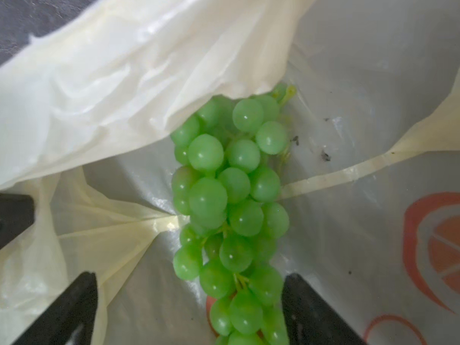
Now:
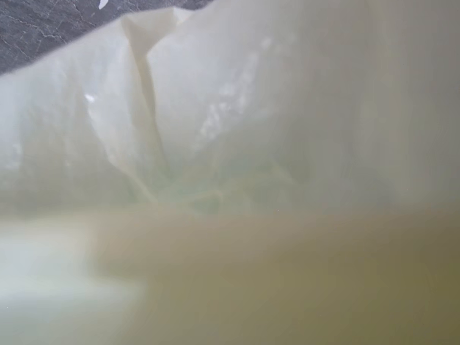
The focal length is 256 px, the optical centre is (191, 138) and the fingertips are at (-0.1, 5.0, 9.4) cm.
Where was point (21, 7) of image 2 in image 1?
out of view
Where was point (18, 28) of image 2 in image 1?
[76, 13]
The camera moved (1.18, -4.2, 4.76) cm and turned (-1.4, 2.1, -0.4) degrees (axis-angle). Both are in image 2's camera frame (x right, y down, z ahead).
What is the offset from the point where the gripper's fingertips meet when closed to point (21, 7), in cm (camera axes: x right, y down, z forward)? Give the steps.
In image 1: out of view, so can't triangulate
Depth by eye ≈ 19.6 cm
Right of the camera ≈ -13.1 cm
Down from the camera ≈ -9.5 cm
Offset = (right, down, depth) − fingertips = (-13.1, -9.5, 19.6) − (-0.1, 5.0, 9.4) = (-13.0, -14.5, 10.2) cm
Is that point where the fingertips would close? no
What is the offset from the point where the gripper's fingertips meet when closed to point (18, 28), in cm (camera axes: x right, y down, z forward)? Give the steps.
In image 1: (76, 13)
Lens distortion: small
With the camera's turn undone = (76, 13) rotated by (1.4, -2.1, 0.4) degrees = (64, 2)
Shift in x = 64 − 18 = 46 px
Pixels from centre = 64 − 191 = -127 px
Depth = (focal length × move right − pixels from centre × move ahead) / shift = (256 × 1.18 − (-127) × 4.76) / 46 = (302.08 − (-604.52)) / 46 = 906.6 / 46 = 19.7 cm
Right of the camera ≈ -13.4 cm
Down from the camera ≈ -8.0 cm
Offset = (right, down, depth) − fingertips = (-13.4, -8.0, 19.7) − (-0.1, 5.0, 9.4) = (-13.3, -13.0, 10.3) cm
Is that point where the fingertips would close? no
